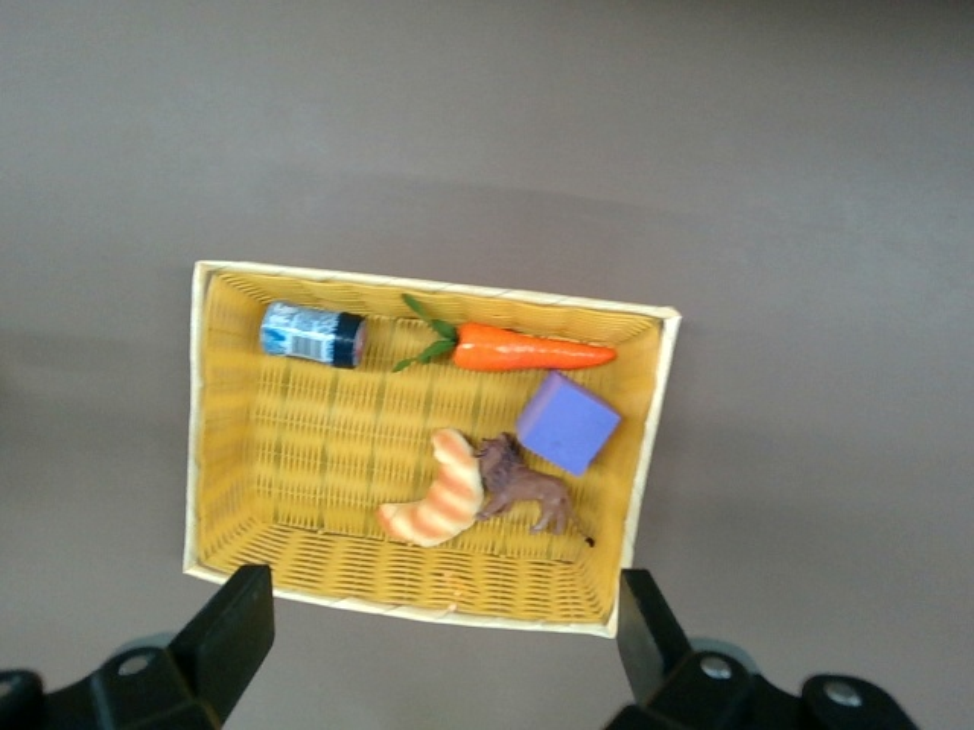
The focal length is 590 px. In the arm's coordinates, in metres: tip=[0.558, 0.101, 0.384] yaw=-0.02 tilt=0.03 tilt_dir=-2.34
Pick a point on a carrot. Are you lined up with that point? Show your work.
Carrot: pixel (484, 349)
Where the gripper would land: (484, 374)
Gap right in the image ≈ 0.001 m
Gap up in the image ≈ 0.027 m
Image right, in the arm's axes = (cos(yaw), sin(yaw)) = (cos(-0.02), sin(-0.02)) = (1.000, -0.020)
Image up, in the arm's axes = (-sin(yaw), cos(yaw)) = (0.020, 1.000)
Move = gap right × image right + gap up × image up = 0.001 × (1.000, -0.020) + 0.027 × (0.020, 1.000) = (0.002, 0.027) m
Target = tip + move = (0.558, 0.101) + (0.002, 0.027) = (0.560, 0.128) m
Distance to move = √(0.002² + 0.027²) = 0.027 m
Lined up (within 0.02 m)? 0.027 ≥ 0.02, so no
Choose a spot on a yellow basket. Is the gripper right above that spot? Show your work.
Yellow basket: pixel (302, 444)
Where the gripper would land: (484, 374)
Gap right in the image ≈ -0.174 m
Gap up in the image ≈ -0.065 m
Image right, in the arm's axes = (cos(yaw), sin(yaw)) = (cos(-0.02), sin(-0.02)) = (1.000, -0.020)
Image up, in the arm's axes = (-sin(yaw), cos(yaw)) = (0.020, 1.000)
Move = gap right × image right + gap up × image up = -0.174 × (1.000, -0.020) + (-0.065) × (0.020, 1.000) = (-0.175, -0.062) m
Target = tip + move = (0.558, 0.101) + (-0.175, -0.062) = (0.383, 0.039) m
Distance to move = √((-0.175)² + (-0.062)²) = 0.186 m
Lined up (within 0.02 m)? 0.186 ≥ 0.02, so no
